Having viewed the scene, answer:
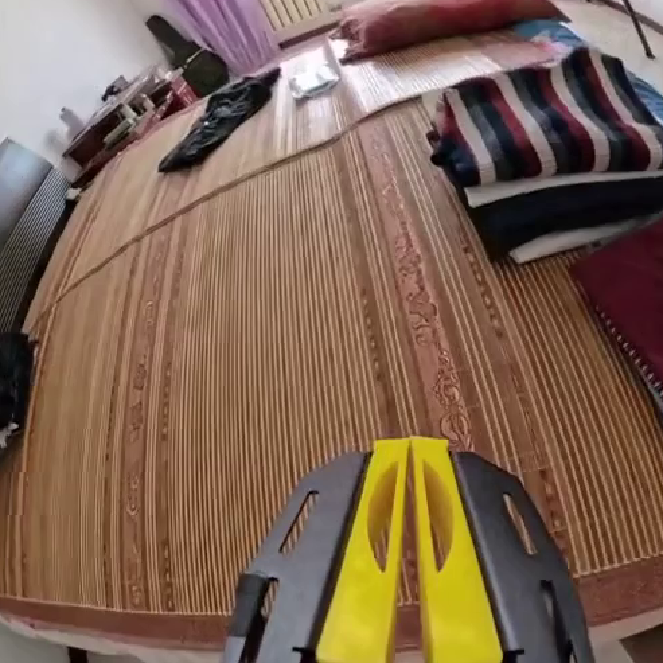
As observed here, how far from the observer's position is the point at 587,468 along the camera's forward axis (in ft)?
1.183

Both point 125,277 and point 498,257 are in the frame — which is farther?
point 125,277

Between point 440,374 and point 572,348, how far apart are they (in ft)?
0.621

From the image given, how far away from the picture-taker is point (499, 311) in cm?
52.6

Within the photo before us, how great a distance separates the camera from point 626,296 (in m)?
0.407

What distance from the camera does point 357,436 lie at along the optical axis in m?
0.536

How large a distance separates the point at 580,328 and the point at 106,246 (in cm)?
148.3

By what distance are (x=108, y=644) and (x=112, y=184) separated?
1.873 metres

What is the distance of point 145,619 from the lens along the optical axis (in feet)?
1.790

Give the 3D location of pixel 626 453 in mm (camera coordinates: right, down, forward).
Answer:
(350, 127, 345)

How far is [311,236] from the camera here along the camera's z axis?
0.805 m

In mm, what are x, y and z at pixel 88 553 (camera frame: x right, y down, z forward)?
(-604, 463, 700)

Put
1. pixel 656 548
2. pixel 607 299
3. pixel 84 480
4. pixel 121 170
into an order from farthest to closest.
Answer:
1. pixel 121 170
2. pixel 84 480
3. pixel 607 299
4. pixel 656 548

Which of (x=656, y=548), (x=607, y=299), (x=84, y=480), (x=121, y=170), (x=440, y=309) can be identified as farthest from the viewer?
(x=121, y=170)

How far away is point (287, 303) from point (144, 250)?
0.663 metres

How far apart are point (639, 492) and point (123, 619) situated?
0.937 meters

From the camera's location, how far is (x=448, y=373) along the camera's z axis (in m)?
0.516

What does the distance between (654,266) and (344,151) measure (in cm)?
73.9

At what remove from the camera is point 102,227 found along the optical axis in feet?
4.744

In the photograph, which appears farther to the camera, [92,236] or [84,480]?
[92,236]

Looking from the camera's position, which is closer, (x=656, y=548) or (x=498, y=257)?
(x=656, y=548)

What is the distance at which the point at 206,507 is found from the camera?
598 millimetres

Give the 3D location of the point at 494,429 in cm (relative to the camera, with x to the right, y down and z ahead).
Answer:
(20.8, 12.0, 44.3)
